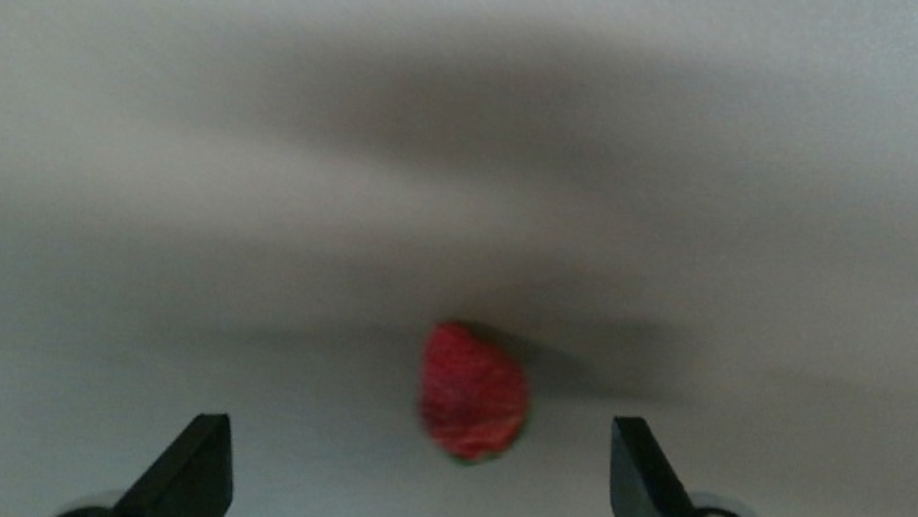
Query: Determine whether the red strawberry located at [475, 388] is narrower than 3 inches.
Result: yes
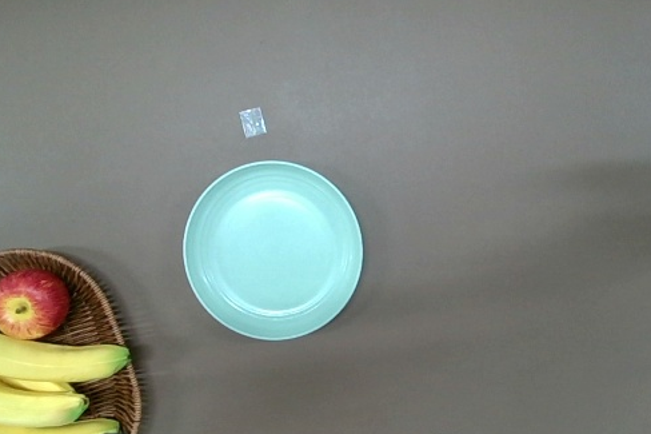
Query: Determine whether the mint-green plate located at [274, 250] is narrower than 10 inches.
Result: yes
